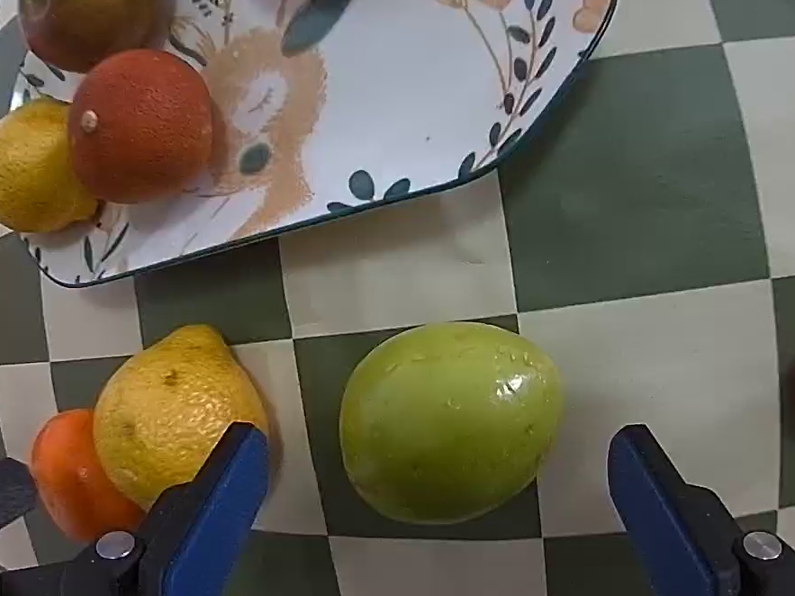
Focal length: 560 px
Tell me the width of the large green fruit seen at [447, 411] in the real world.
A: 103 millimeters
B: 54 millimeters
B
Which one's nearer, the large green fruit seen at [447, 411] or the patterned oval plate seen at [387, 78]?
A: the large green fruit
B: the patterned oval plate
A
